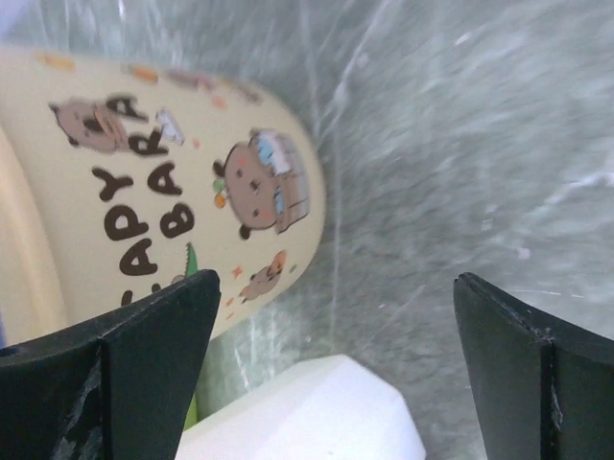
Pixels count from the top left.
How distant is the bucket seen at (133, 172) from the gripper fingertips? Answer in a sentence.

The Euclidean distance from the gripper fingertips to the bucket is 4.8 in.

